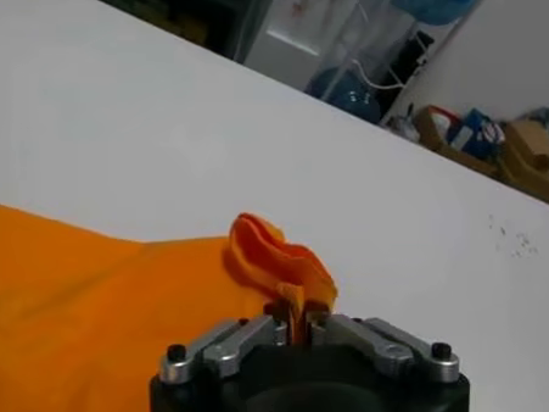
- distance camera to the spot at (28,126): 0.344 metres
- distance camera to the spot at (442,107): 2.307 metres
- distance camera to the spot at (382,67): 2.060 metres
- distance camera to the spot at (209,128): 0.457 metres
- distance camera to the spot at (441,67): 2.127 metres
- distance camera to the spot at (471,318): 0.458 metres
